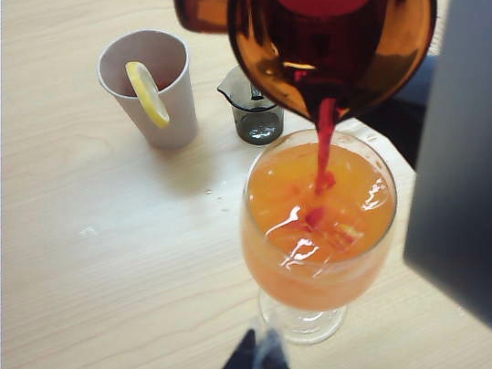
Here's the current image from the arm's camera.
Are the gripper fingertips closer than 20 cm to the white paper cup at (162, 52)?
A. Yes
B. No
B.
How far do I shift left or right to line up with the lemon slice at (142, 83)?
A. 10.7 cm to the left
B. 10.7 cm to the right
A.
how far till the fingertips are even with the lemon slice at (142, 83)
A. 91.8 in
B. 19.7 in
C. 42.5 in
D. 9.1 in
D.
